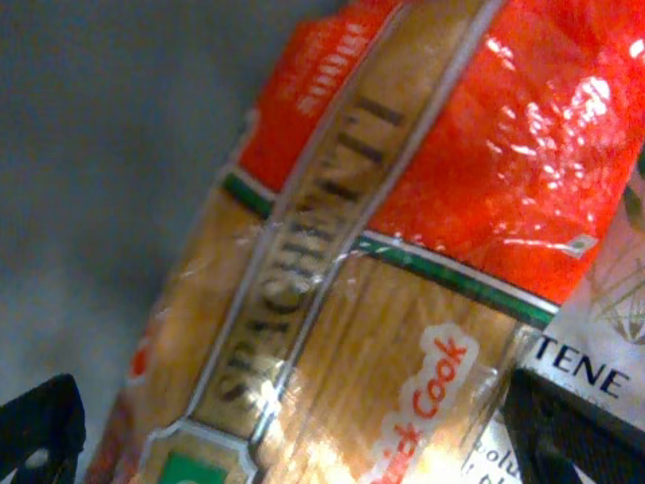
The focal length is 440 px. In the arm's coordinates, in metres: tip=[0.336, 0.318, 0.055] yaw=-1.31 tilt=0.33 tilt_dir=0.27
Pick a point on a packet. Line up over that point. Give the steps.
Packet: at (393, 248)
Going straight down, the gripper lands at: (295, 331)
Offset right in the image ~ 0.018 m
Offset up in the image ~ 0.035 m
Image right, in the arm's axes = (cos(yaw), sin(yaw)) = (cos(-1.31), sin(-1.31)) = (0.258, -0.966)
Image up, in the arm's axes = (-sin(yaw), cos(yaw)) = (0.966, 0.258)
Move = offset right * image right + offset up * image up = 0.018 * (0.258, -0.966) + 0.035 * (0.966, 0.258) = (0.038, -0.008) m
Goal = tip + move = (0.336, 0.318) + (0.038, -0.008) = (0.374, 0.310) m
Length of the move = sqrt(0.038**2 + (-0.008)**2) = 0.039 m
Lined up before moving (within 0.02 m)? 0.039 >= 0.02, so no
